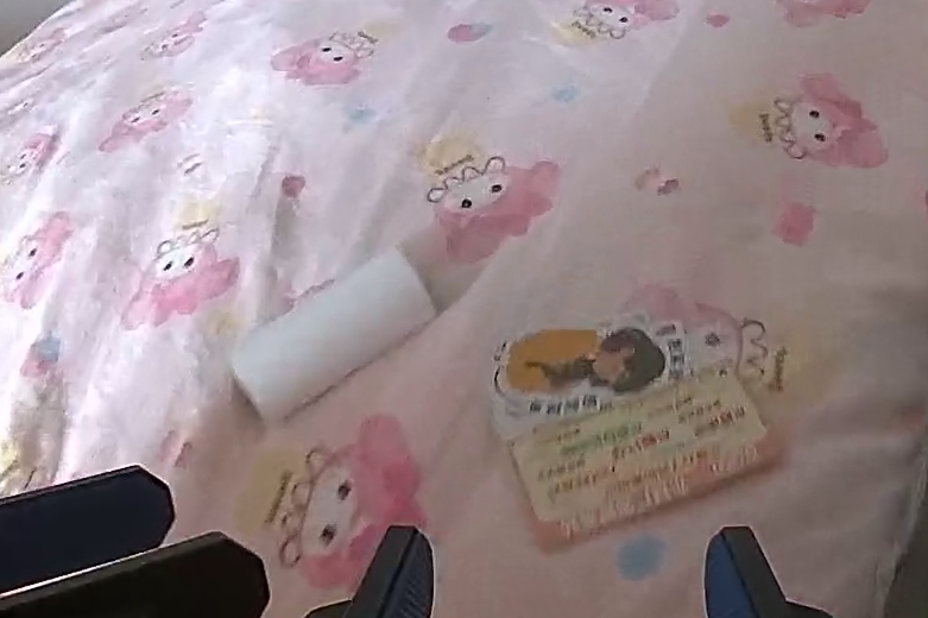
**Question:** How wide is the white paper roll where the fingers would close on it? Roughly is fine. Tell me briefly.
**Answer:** To fit around the white paper roll, the fingers should spread 4 centimetres.

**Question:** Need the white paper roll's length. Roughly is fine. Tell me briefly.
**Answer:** The true length of the white paper roll, not its pixel size, is 10 centimetres.

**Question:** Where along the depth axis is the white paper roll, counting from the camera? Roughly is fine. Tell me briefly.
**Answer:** The estimated depth of the white paper roll from the camera is 34 centimetres.

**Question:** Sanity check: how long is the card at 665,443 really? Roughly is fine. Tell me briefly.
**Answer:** The maximum extent of the card at 665,443 is roughly 11 centimetres.

